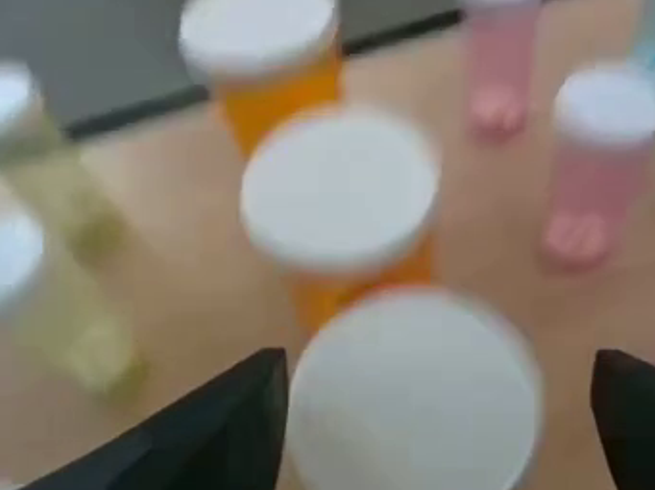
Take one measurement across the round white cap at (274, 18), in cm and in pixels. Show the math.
Physical size: about 4.4 cm
Edges: (181, 18), (337, 18)
Size in pixels = 337 - 181 = 156 px
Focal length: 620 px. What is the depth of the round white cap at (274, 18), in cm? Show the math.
Distance = focal length * physical size / size in pixels = 620 * 4.4 / 156 = 17.5 cm
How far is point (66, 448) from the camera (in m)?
0.182
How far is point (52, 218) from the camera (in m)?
0.208
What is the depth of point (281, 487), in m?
0.170
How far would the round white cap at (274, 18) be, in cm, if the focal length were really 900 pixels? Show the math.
Distance = focal length * physical size / size in pixels = 900 * 4.4 / 156 = 25.4 cm
